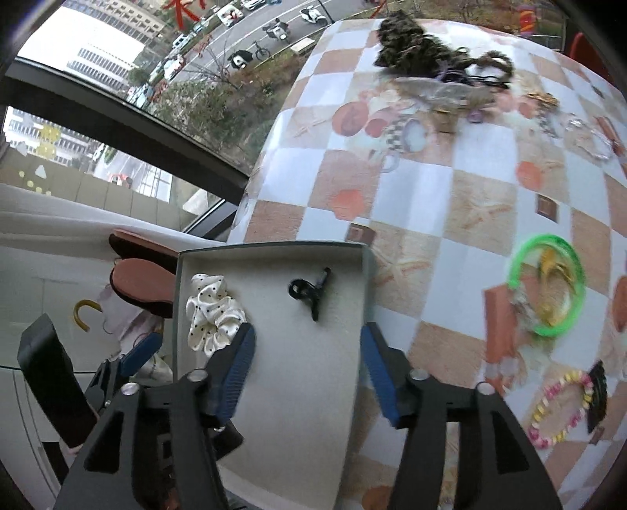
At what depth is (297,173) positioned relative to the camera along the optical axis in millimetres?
239

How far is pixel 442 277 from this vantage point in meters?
0.165

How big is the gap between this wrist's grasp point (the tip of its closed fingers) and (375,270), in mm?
89

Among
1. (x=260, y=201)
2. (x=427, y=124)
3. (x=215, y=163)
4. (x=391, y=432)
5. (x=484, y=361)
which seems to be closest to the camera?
(x=484, y=361)

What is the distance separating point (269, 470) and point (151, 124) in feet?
2.366

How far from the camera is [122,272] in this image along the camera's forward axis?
384mm

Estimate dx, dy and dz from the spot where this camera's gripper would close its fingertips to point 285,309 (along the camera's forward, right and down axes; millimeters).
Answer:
(88, -21, 1)

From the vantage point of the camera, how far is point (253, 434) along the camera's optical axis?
213 millimetres

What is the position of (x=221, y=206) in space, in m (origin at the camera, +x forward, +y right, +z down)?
(0.873, -0.330, -0.236)

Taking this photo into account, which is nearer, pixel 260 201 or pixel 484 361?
pixel 484 361

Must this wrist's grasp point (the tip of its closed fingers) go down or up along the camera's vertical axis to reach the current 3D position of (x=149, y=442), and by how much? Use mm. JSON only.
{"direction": "down", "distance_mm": 22}

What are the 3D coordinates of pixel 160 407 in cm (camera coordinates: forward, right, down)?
(6.4, -5.2, 5.0)

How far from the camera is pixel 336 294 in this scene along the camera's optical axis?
0.649ft

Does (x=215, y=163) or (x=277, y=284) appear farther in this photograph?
(x=215, y=163)

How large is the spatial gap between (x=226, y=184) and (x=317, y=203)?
1.893 feet

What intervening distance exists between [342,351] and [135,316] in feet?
1.869

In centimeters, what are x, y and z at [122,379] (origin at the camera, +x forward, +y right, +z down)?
(14.5, -15.8, 9.6)

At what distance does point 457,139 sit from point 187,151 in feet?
2.047

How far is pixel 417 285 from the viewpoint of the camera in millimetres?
174

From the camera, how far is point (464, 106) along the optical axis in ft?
0.534

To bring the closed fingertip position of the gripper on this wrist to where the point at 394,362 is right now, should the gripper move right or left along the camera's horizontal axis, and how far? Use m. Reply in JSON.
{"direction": "right", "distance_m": 0.034}

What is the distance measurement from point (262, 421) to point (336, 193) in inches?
9.44

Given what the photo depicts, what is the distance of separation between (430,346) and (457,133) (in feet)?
0.636

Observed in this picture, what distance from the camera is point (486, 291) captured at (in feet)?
0.479

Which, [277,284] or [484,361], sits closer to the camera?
[484,361]

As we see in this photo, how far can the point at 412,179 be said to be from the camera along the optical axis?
0.610 ft

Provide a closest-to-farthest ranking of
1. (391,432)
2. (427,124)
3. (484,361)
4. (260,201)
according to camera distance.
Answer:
(484,361)
(391,432)
(427,124)
(260,201)
